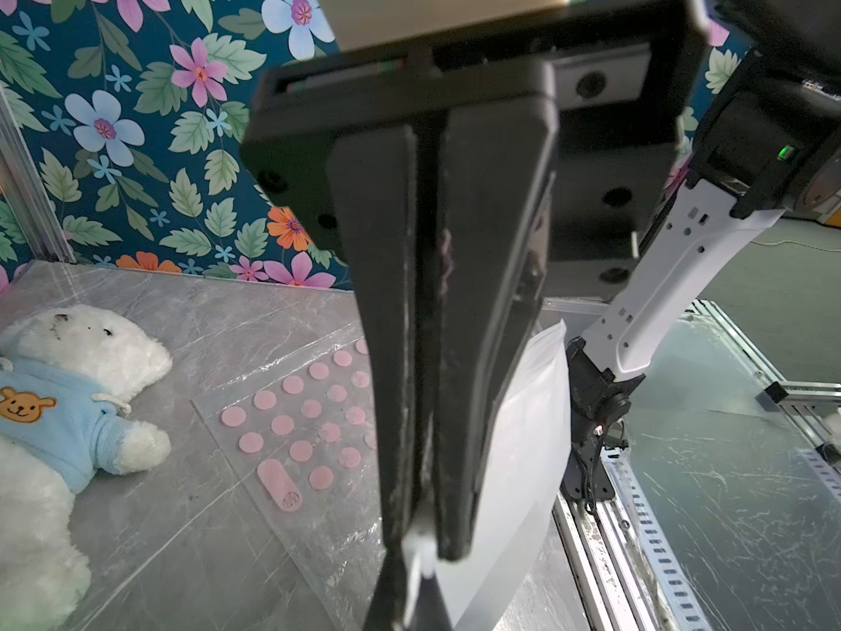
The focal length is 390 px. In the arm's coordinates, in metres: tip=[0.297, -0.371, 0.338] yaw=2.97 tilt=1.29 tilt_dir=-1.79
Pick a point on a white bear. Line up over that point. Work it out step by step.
White bear: pixel (13, 442)
Spot straight below the gripper: below the picture
Offset right in the picture ≈ -0.301 m
Offset up in the picture ≈ 0.152 m
Picture right, in the arm's axes = (cos(yaw), sin(yaw)) = (cos(2.97), sin(2.97)) = (-0.985, 0.171)
Picture up, in the arm's axes = (-sin(yaw), cos(yaw)) = (-0.171, -0.985)
Move = offset right × picture right + offset up × picture up = -0.301 × (-0.985, 0.171) + 0.152 × (-0.171, -0.985) = (0.270, -0.201) m
New position = tip + move = (0.297, -0.371) + (0.270, -0.201) = (0.567, -0.572) m
Length of the move = √(0.270² + (-0.201)²) = 0.337 m
Already lined up (within 0.02 m)? 0.337 ≥ 0.02, so no
